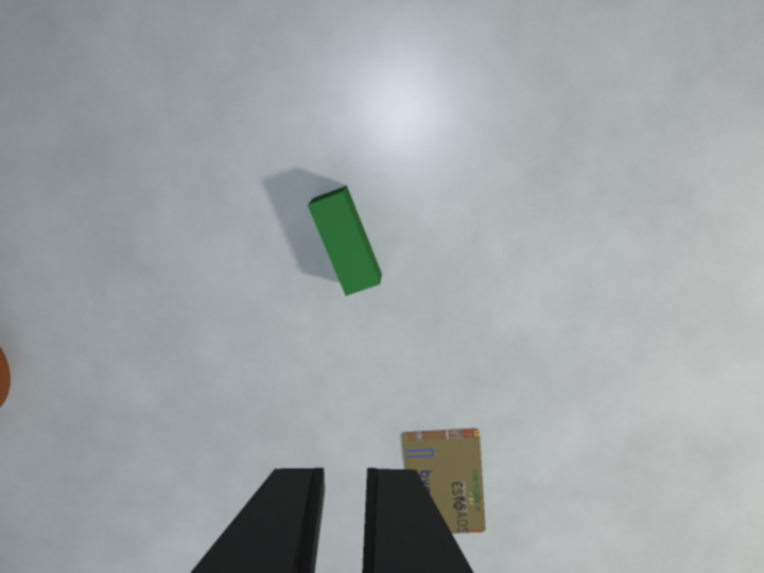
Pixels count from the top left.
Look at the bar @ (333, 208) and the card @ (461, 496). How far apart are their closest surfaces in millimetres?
113 millimeters
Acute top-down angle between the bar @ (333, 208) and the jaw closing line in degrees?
69°
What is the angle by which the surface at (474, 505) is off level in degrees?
0°
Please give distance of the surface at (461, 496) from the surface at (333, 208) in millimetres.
229 millimeters
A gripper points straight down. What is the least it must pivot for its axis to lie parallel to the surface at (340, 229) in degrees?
90°
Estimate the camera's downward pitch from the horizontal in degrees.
70°
